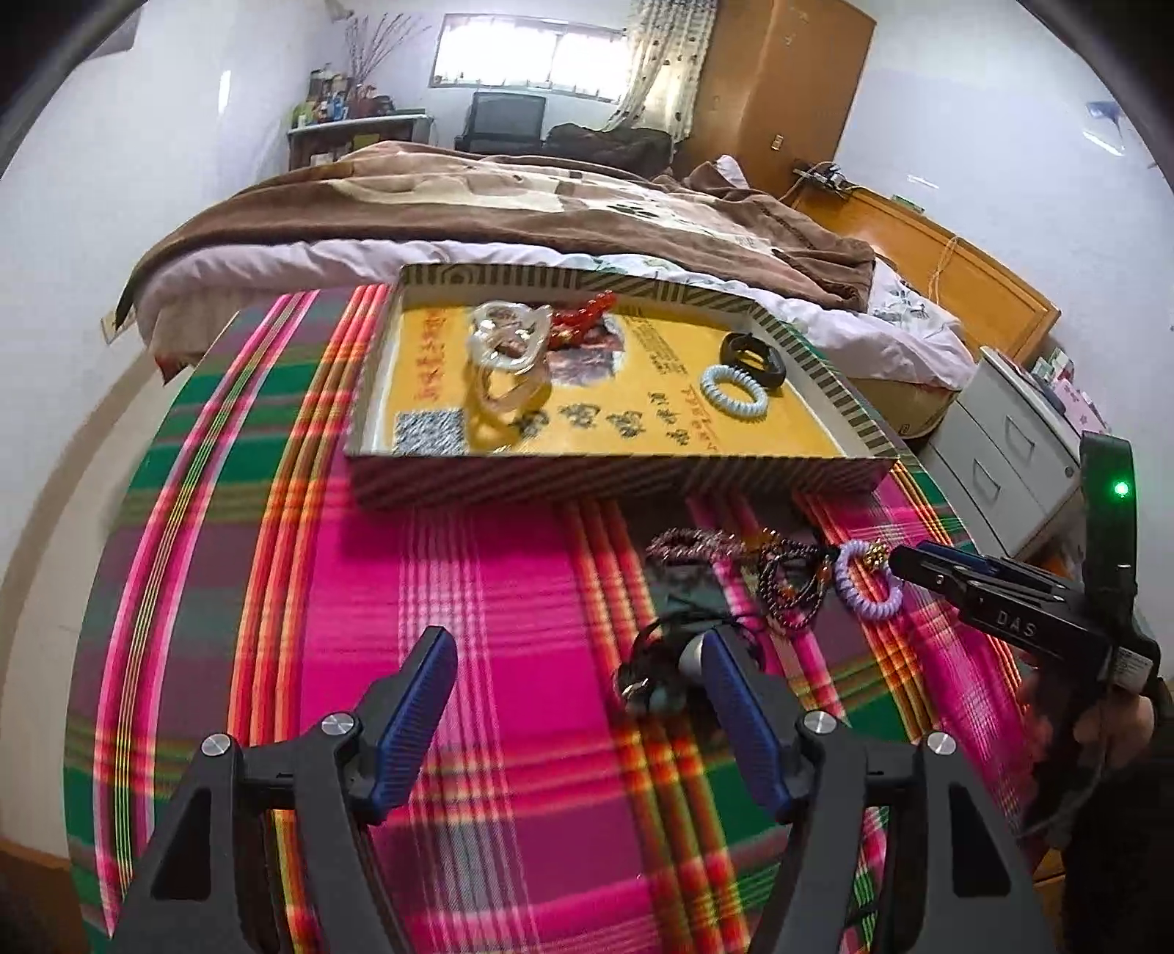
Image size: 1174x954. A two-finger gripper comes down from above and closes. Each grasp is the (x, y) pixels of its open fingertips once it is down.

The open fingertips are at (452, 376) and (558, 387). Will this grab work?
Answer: Yes

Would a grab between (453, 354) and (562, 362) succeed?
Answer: Yes

